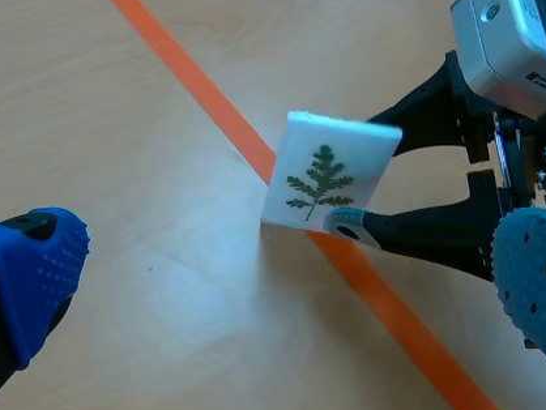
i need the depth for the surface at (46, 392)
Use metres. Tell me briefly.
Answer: In camera coordinates, the surface at (46, 392) has a depth of 0.241 m.
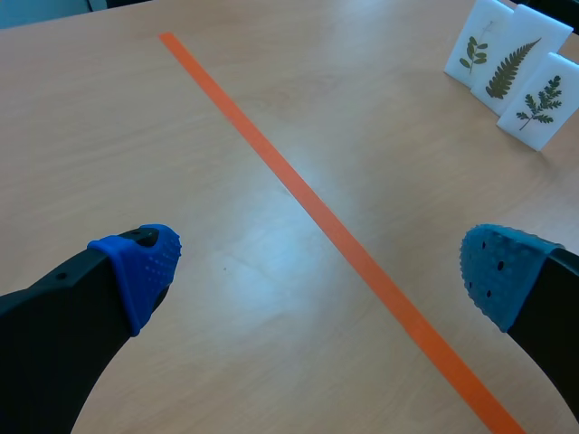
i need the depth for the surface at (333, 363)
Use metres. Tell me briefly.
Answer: In camera coordinates, the surface at (333, 363) has a depth of 0.252 m.
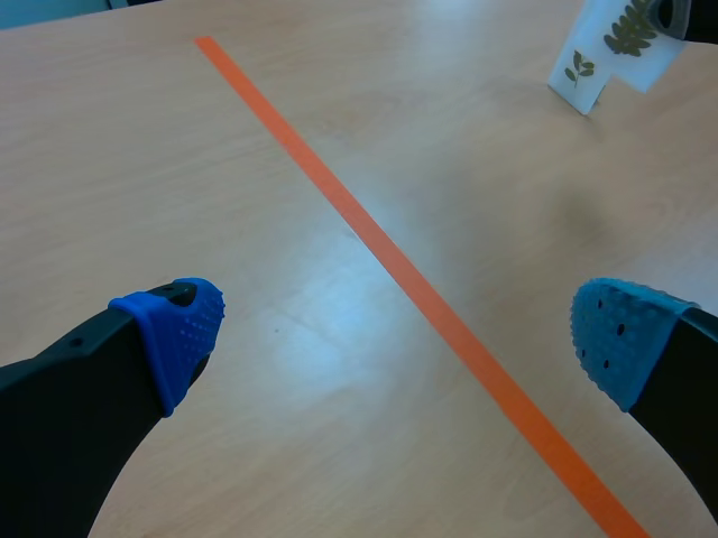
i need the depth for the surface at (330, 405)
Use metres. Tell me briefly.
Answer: In camera coordinates, the surface at (330, 405) has a depth of 0.262 m.
